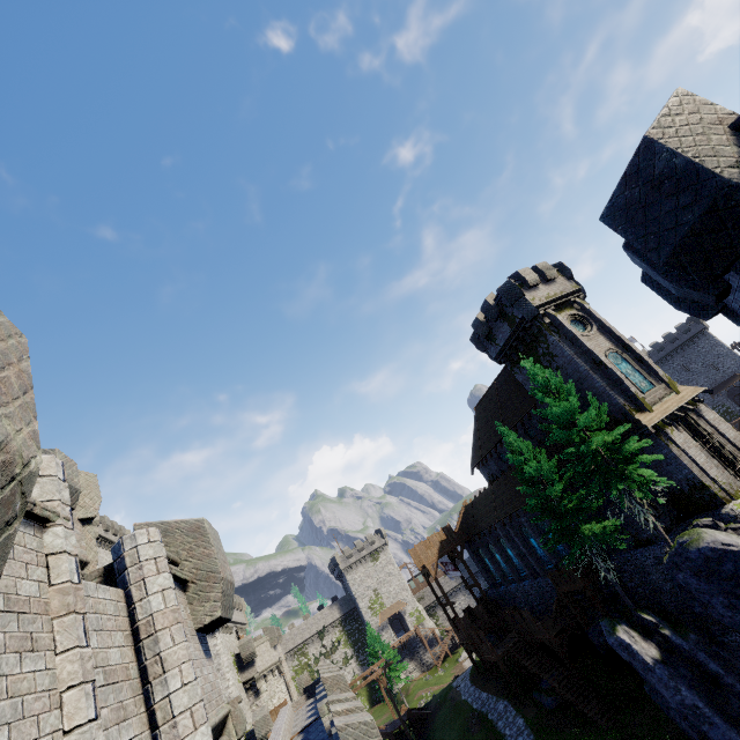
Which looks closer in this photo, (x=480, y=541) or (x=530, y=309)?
(x=530, y=309)

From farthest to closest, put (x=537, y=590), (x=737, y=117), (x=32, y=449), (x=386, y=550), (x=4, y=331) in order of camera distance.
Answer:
(x=386, y=550), (x=537, y=590), (x=737, y=117), (x=4, y=331), (x=32, y=449)

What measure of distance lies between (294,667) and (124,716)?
75.6 metres

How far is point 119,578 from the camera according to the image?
5.42m

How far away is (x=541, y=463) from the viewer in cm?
2528

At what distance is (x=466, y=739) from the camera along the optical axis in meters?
32.3

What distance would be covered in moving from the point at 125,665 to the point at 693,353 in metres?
87.8

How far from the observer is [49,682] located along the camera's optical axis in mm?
2508

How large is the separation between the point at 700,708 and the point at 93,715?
29155mm

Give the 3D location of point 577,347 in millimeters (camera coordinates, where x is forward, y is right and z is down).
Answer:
(28047, 15733, -1709)

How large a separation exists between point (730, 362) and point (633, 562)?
61.2m

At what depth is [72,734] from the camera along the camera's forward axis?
2.48 metres

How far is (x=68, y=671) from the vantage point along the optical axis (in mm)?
2662

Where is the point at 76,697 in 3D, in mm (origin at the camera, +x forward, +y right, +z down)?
(2604, -2062, 2307)

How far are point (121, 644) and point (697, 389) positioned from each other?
3442 cm

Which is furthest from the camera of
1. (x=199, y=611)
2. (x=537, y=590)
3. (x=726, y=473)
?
(x=537, y=590)

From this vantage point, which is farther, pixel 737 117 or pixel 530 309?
pixel 530 309

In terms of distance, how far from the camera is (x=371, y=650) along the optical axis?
50969 mm

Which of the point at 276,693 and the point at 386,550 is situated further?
the point at 386,550

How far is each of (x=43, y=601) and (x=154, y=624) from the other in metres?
2.91

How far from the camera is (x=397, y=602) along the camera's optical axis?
67438 mm

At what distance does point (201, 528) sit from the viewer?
7316mm

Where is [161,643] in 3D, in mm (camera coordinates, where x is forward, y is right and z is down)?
(4949, -2792, 3658)
